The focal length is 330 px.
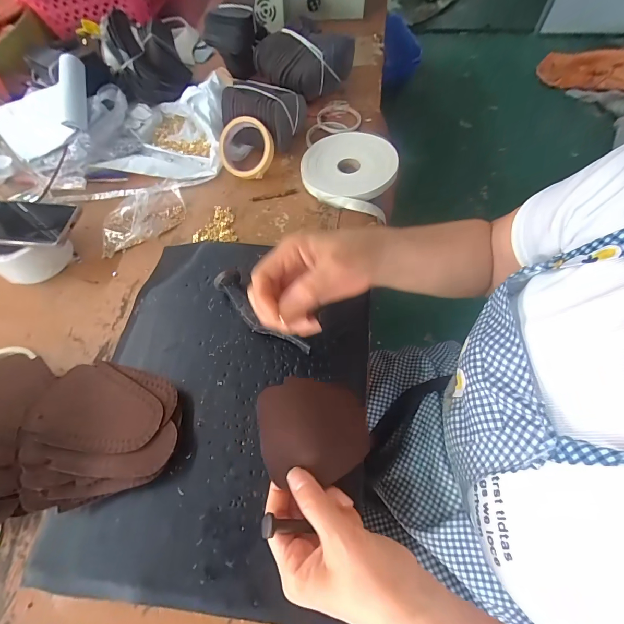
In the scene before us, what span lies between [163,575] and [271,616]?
105 millimetres

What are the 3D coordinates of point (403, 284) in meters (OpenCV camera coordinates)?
(0.102, -0.031, 0.362)

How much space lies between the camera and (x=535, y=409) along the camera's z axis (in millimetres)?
230

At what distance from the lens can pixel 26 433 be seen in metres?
0.313

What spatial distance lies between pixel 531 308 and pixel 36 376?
19.99 inches

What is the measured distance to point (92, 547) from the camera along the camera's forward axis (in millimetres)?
309

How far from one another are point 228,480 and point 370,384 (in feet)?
0.795

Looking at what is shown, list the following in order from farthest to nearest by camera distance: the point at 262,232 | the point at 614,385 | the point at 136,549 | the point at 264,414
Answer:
the point at 262,232 > the point at 136,549 > the point at 264,414 > the point at 614,385

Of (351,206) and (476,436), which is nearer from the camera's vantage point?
(476,436)

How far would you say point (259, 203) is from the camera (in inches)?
21.56

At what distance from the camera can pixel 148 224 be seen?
516 mm

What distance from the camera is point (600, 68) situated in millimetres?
1767

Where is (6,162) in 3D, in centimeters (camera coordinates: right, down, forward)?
(-45.2, -22.2, 48.1)

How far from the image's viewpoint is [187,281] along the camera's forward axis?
1.479 feet

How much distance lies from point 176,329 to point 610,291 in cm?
42.3

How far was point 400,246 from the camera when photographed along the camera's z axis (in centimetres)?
32.3

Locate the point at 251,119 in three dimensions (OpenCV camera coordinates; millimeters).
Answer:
(-99, -317, 535)

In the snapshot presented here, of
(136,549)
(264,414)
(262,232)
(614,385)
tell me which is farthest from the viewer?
(262,232)

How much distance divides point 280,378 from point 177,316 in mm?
160

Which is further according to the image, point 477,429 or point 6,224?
point 6,224

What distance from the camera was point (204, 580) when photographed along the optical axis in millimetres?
296

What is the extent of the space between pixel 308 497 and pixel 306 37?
30.35 inches
